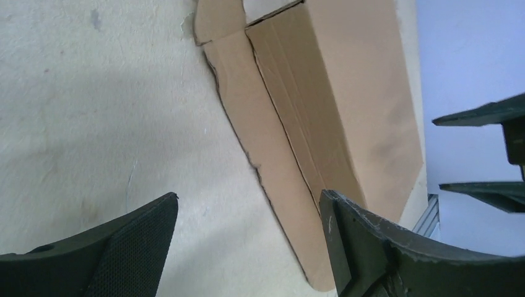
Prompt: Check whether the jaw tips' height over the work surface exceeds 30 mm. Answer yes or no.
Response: yes

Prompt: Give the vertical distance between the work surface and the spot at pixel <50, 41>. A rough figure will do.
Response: 0 mm

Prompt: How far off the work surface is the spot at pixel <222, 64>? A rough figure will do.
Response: 0 mm

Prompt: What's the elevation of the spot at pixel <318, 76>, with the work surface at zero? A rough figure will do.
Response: 55 mm

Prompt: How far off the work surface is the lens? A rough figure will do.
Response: 170 mm

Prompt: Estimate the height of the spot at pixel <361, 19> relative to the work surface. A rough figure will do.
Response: 62 mm

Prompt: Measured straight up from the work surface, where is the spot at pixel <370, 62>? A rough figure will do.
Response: 62 mm

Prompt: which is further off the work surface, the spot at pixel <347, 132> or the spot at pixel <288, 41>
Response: the spot at pixel <347, 132>

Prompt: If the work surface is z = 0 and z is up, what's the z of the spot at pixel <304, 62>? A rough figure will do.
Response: 48 mm

